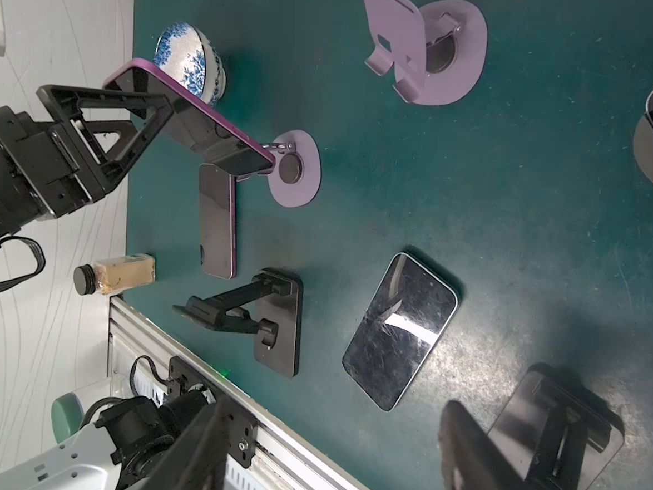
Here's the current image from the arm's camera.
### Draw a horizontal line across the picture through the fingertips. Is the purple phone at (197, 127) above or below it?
above

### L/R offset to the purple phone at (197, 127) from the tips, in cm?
left by 11.7 cm

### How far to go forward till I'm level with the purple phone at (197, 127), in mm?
262 mm

